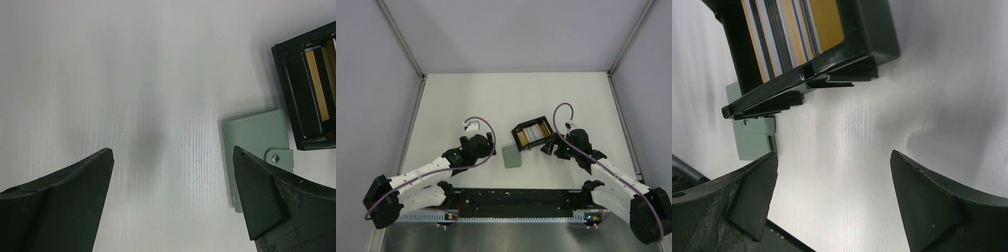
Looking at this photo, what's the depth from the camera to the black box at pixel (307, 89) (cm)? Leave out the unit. 21.0
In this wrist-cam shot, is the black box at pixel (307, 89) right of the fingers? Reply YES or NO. YES.
